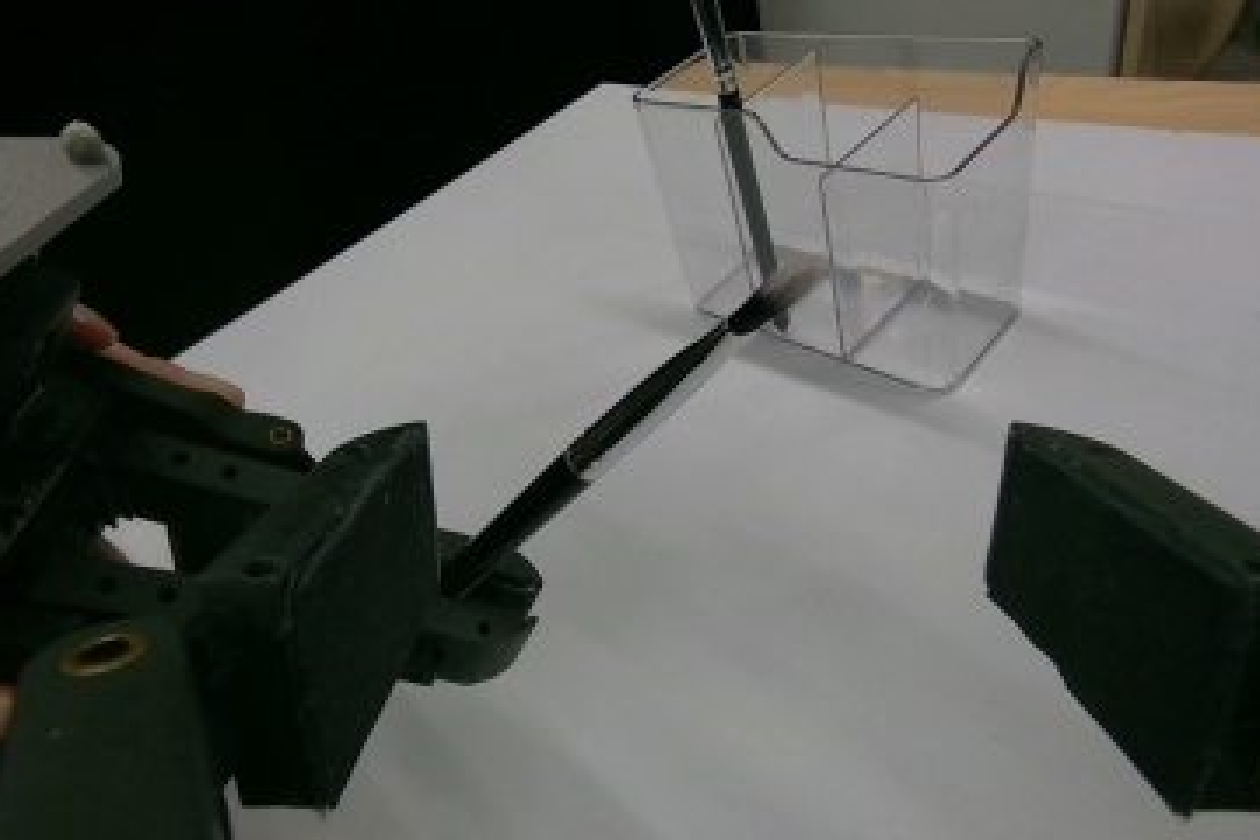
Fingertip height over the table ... 121 mm
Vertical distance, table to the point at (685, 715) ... 0 mm
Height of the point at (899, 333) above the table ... 24 mm
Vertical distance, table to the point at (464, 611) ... 77 mm
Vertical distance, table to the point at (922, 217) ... 73 mm
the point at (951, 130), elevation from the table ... 71 mm
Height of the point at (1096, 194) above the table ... 0 mm
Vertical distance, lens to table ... 201 mm
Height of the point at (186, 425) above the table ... 119 mm
